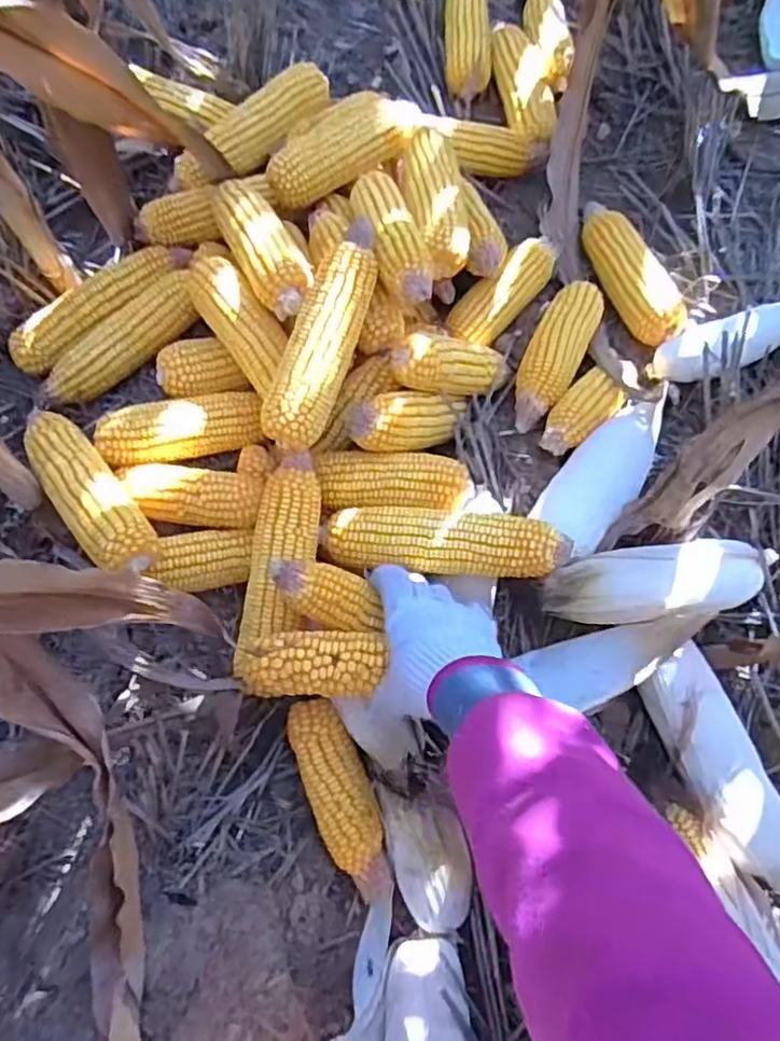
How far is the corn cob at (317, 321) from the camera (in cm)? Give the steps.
Endpoints: (370, 225), (280, 449)
Actual size ~ 21.2 cm
Size in pixels = sqrt((370 - 280)**2 + (449 - 225)**2) = 241 px
Focal length ~ 660 px
Depth = focal length * actual size / size in pixels = 660 * 21.2 / 241 = 58.1 cm
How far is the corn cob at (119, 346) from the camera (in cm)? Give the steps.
Endpoints: (47, 402), (189, 289)
Actual size ~ 18.1 cm
Size in pixels = sqrt((189 - 47)**2 + (402 - 289)**2) = 181 px
Depth = focal length * actual size / size in pixels = 660 * 18.1 / 181 = 66.0 cm
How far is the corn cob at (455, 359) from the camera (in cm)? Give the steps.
Endpoints: (390, 357), (508, 371)
Actual size ~ 11.3 cm
Size in pixels = sqrt((508 - 390)**2 + (371 - 357)**2) = 119 px
Depth = focal length * actual size / size in pixels = 660 * 11.3 / 119 = 62.7 cm
